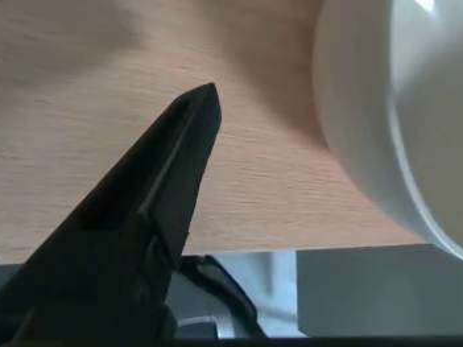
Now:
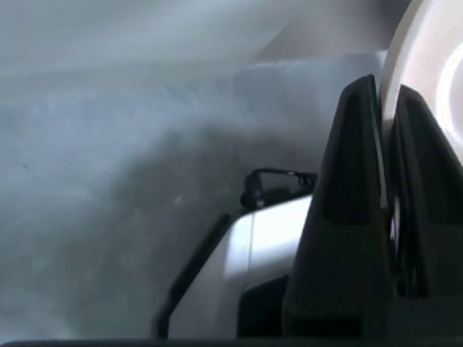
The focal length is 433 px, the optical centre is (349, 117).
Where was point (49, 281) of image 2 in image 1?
out of view
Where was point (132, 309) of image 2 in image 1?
out of view
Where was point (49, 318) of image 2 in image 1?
out of view
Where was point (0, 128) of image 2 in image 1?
out of view
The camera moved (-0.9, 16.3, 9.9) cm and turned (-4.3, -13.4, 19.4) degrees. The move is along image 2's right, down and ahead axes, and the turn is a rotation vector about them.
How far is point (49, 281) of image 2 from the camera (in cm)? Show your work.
Match in image 1: out of view, so can't triangulate
Depth by eye ≈ 64.5 cm
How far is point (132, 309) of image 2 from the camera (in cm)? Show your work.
Match in image 1: out of view, so can't triangulate
Depth by eye ≈ 69.9 cm
